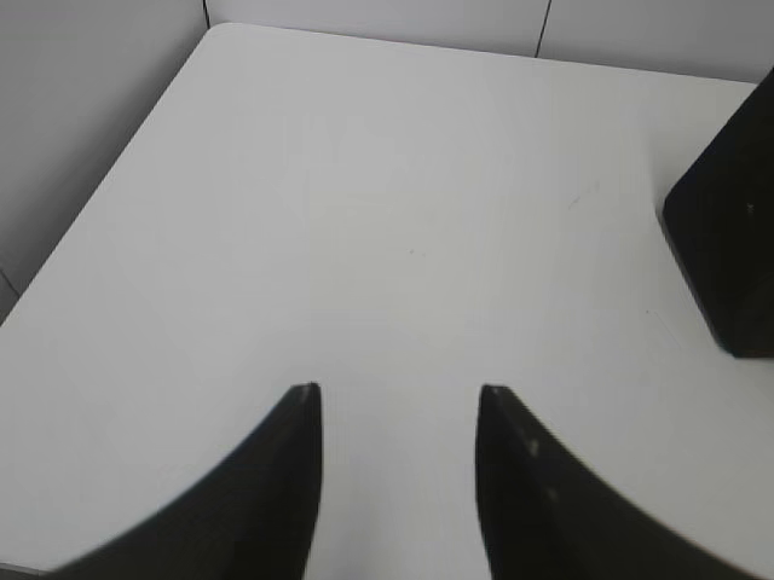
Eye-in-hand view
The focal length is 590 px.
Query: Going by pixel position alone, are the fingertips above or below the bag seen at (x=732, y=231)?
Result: below
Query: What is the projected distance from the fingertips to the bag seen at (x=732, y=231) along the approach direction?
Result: ~29.2 centimeters
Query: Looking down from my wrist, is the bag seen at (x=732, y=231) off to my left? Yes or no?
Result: no
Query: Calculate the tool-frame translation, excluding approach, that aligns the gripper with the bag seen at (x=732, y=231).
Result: 22.9 centimeters to the right / 4.4 centimeters down
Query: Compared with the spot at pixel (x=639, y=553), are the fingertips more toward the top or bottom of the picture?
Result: top
